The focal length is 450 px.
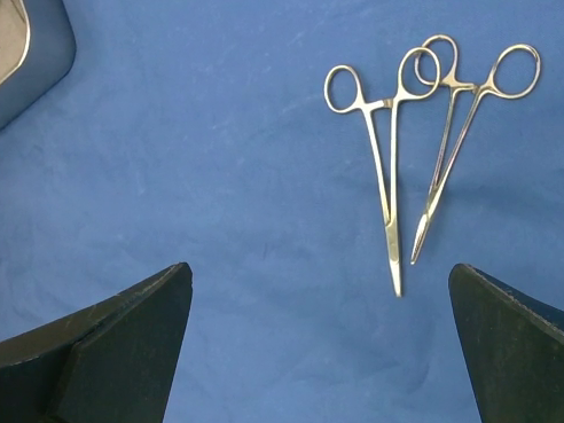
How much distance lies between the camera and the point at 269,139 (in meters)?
0.30

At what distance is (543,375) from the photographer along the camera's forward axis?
82 millimetres

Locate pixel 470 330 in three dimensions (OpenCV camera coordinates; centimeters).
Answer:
(5.5, 3.5, 12.5)

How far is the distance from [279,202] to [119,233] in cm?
15.0

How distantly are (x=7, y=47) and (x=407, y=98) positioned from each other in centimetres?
38.5

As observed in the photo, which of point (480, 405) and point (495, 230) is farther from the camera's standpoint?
point (495, 230)

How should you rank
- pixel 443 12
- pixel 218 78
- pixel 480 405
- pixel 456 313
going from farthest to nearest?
pixel 218 78, pixel 443 12, pixel 456 313, pixel 480 405

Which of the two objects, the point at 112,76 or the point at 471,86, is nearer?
the point at 471,86

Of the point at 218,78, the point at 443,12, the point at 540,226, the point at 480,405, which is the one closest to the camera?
the point at 480,405

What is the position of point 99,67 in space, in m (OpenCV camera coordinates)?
(-0.146, -0.116, 0.377)

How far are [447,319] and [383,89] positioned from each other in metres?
0.14

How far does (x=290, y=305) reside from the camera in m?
0.30

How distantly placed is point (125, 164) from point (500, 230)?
27.8cm

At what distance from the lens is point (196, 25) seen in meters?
0.33

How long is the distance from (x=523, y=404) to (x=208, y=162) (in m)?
0.27

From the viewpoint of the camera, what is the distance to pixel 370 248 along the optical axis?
26.7cm

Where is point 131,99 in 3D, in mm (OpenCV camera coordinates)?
(-115, -87, 361)

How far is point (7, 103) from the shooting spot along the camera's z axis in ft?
1.31

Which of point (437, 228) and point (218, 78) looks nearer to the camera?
point (437, 228)

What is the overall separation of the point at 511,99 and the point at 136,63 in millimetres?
270

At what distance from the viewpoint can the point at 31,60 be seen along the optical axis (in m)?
0.36

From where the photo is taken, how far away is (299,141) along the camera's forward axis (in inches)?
11.34

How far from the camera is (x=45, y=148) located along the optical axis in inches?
16.32
